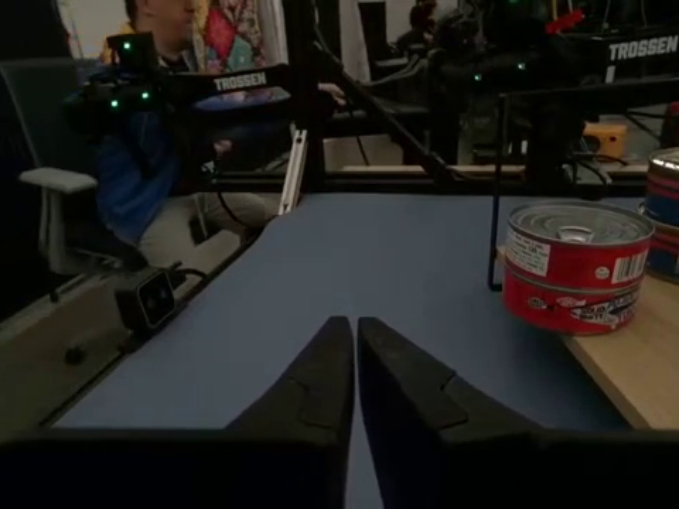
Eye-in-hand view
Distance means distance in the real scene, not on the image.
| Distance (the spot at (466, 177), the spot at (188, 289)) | 439 mm |
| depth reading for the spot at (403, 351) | 85 mm |
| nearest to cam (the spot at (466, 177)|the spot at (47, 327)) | the spot at (466, 177) |
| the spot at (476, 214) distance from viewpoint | 591 mm |
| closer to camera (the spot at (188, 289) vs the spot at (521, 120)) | the spot at (188, 289) |
